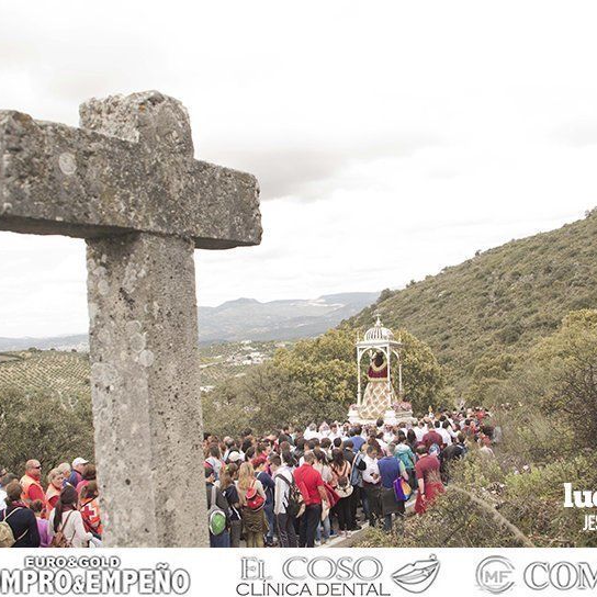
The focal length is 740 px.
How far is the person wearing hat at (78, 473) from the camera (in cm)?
859.4
